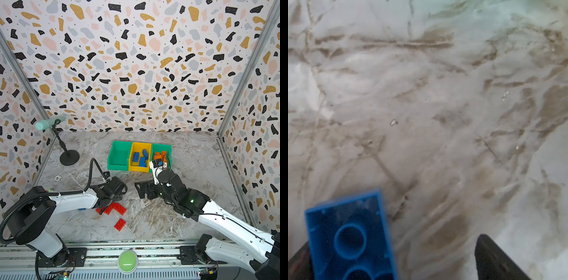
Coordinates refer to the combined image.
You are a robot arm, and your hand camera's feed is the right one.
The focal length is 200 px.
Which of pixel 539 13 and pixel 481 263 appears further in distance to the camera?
pixel 539 13

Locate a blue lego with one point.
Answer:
[354,252]

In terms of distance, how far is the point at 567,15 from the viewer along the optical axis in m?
0.133

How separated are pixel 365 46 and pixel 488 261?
0.113m

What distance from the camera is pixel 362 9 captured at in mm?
112

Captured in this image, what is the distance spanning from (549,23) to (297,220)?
0.574 feet

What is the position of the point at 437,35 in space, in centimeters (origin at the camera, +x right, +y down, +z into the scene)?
(0.5, -5.7, 11.8)

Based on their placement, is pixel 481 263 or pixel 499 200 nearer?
pixel 481 263

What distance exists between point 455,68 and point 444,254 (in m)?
0.094

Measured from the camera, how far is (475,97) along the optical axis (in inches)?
4.69

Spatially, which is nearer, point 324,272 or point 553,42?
point 324,272

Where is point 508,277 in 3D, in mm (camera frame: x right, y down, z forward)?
(26, 42, 73)

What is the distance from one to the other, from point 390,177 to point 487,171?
5.2 cm

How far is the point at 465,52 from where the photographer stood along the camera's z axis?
0.395 ft

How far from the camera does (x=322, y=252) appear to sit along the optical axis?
0.259ft

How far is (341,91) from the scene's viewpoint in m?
0.106

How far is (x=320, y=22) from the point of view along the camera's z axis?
10.7 cm

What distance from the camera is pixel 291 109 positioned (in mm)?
100
